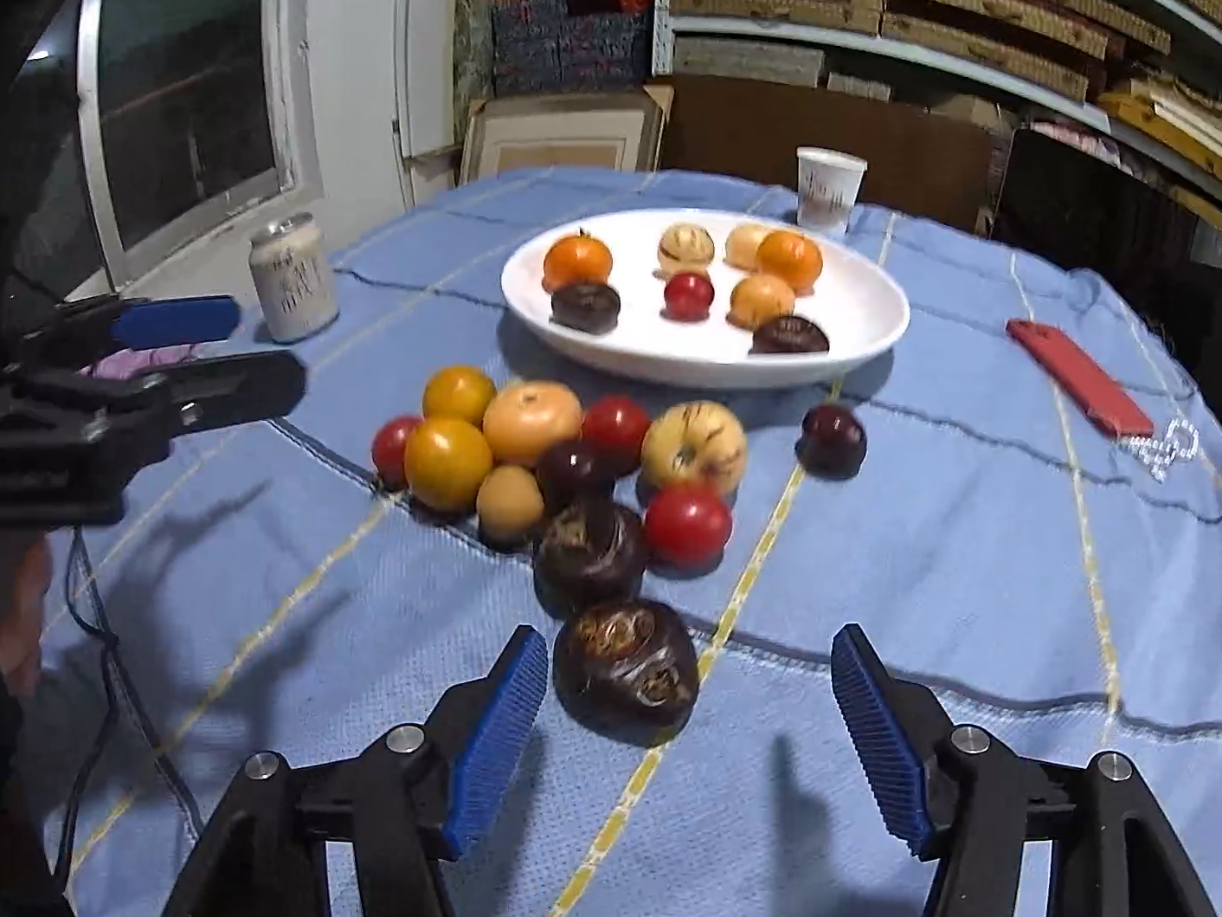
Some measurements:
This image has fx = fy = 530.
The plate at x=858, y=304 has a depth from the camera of 33.0 cm.
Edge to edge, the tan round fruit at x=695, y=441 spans 3.9 cm.
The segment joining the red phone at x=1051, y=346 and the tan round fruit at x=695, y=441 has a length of 34.1 cm.
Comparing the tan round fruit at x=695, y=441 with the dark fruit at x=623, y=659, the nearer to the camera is the dark fruit.
